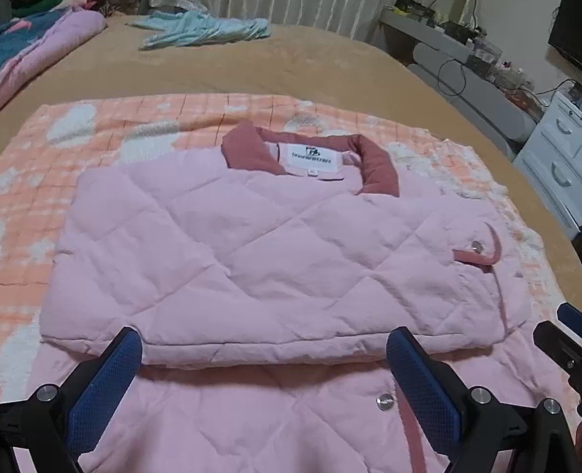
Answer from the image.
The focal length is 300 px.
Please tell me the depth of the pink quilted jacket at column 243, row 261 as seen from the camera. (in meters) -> 0.203 meters, roughly.
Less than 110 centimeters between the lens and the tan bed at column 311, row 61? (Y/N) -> Y
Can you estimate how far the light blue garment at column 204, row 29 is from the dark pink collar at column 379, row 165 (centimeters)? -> It's about 78.3 centimeters.
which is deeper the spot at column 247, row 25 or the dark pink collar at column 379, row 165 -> Farther: the spot at column 247, row 25
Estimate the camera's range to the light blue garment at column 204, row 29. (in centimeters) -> Estimated at 77.0 centimeters.
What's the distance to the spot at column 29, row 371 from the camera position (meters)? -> Its depth is about 0.159 meters.
